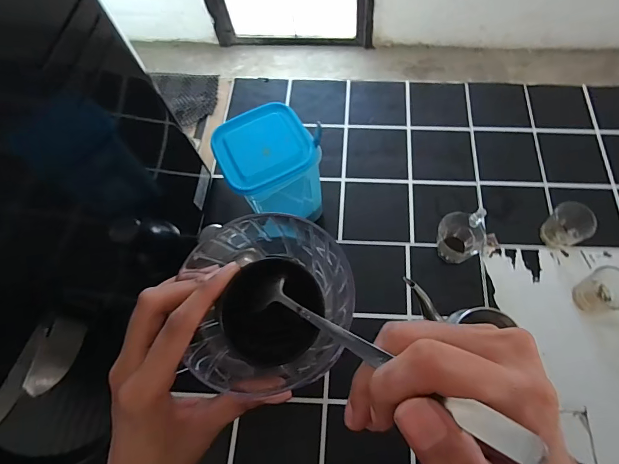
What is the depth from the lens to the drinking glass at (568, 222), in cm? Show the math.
Edges: (540, 226), (597, 225)
Physical size across the line of sight ≈ 7.6 cm
Size in the image = sqrt((597 - 540)^2 + (226 - 225)^2) = 57 px
Focal length ≈ 380 px
Depth = focal length * physical size / size in the image = 380 * 7.6 / 57 = 50.7 cm
